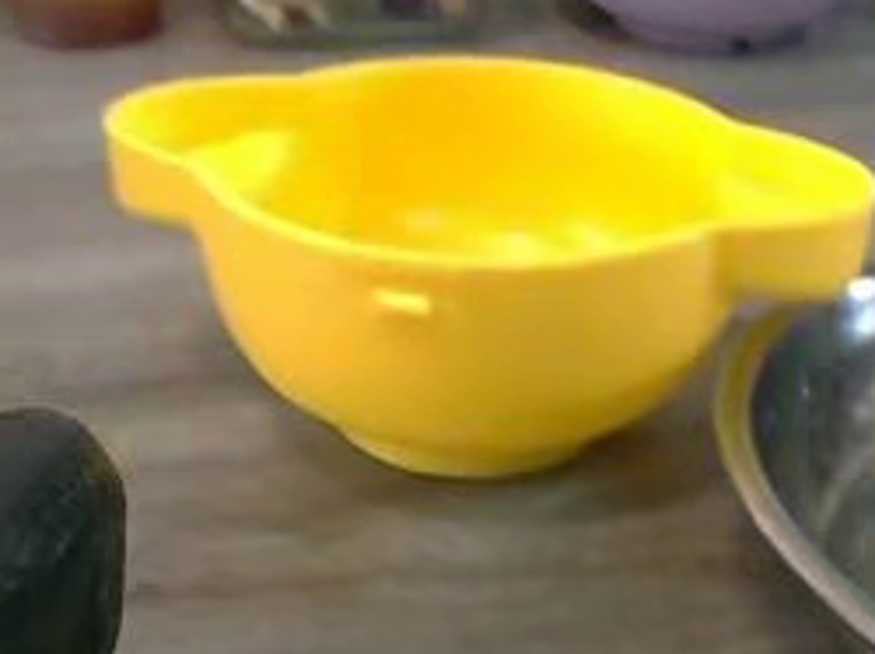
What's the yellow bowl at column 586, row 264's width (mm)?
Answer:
115 millimeters
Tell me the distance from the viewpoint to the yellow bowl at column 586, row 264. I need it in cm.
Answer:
22.5 centimeters
